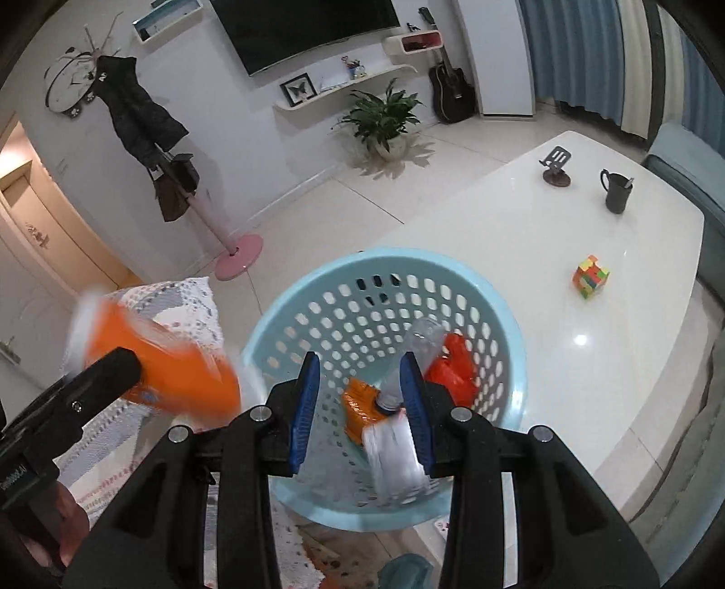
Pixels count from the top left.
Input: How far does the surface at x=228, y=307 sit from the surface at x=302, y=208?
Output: 2.6 feet
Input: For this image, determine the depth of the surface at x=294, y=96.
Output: 4.4 feet
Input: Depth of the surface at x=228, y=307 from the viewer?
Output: 4.6 feet
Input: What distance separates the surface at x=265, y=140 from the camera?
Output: 4.8 feet
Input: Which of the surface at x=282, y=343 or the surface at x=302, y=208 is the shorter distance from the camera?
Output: the surface at x=282, y=343
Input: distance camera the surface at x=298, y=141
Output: 5.1 feet
